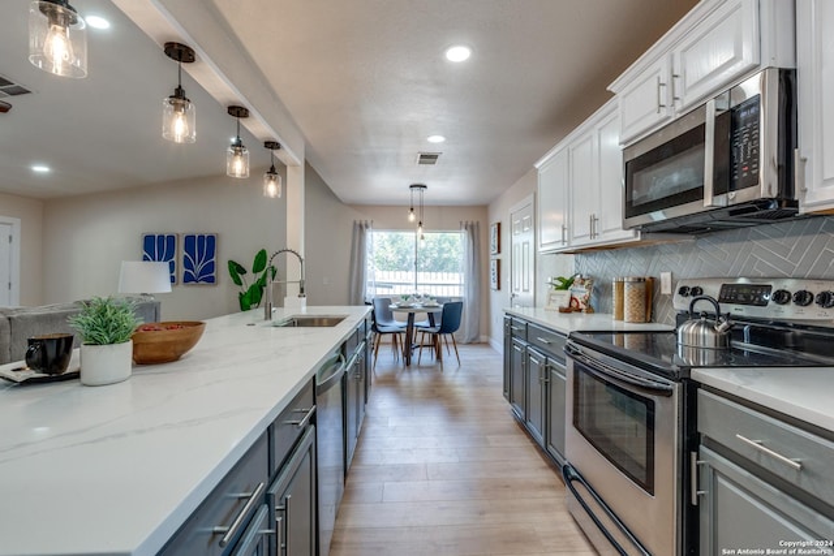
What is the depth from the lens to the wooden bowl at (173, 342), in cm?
119.6
